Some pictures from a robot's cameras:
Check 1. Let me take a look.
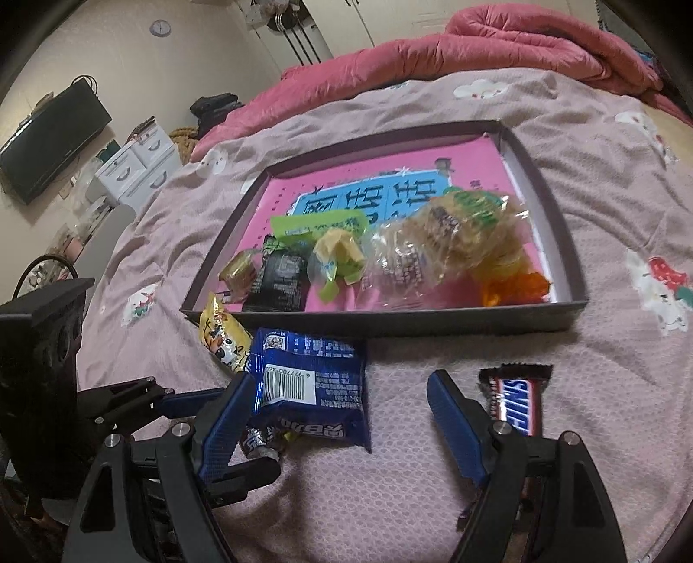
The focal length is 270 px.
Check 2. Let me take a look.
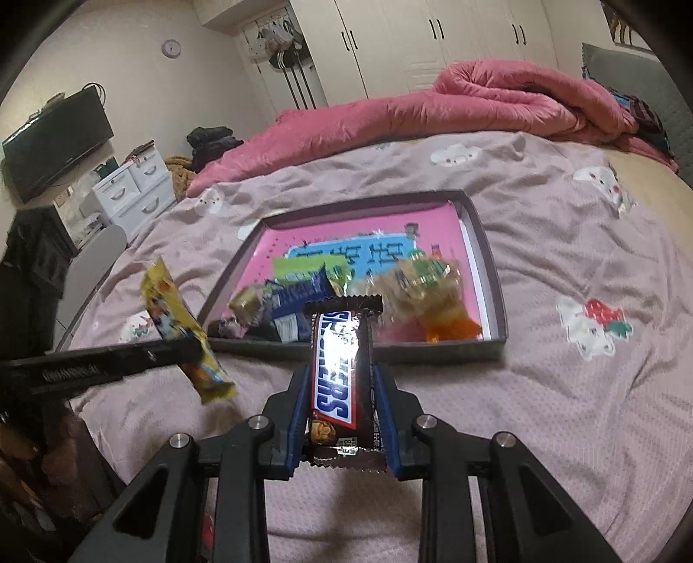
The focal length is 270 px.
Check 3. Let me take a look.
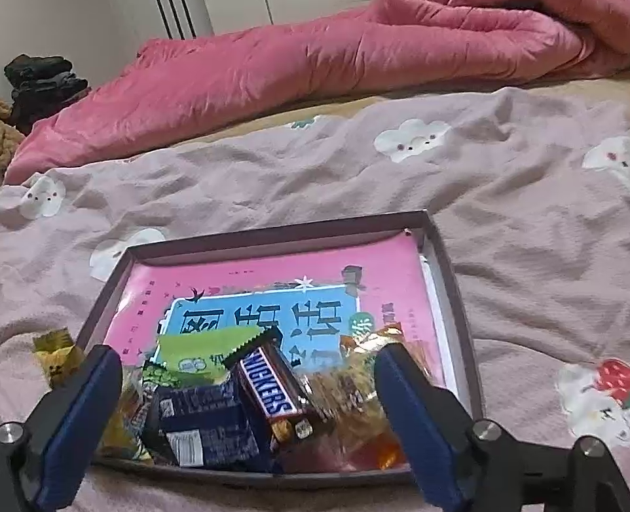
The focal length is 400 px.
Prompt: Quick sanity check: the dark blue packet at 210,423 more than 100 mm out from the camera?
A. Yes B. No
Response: A.

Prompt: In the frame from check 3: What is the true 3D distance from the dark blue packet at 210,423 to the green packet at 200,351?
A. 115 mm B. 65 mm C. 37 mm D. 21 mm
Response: B.

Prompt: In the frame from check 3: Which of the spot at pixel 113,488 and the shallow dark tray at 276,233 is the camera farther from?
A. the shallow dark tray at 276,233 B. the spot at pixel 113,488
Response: A.

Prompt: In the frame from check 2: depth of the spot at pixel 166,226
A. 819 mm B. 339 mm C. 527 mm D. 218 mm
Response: C.

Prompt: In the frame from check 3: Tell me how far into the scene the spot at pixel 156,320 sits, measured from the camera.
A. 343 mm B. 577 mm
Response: A.

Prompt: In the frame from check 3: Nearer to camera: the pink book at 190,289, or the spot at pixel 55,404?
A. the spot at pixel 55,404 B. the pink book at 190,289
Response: A.

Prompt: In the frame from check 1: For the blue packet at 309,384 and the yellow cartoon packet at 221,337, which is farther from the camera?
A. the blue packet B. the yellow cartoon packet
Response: B.

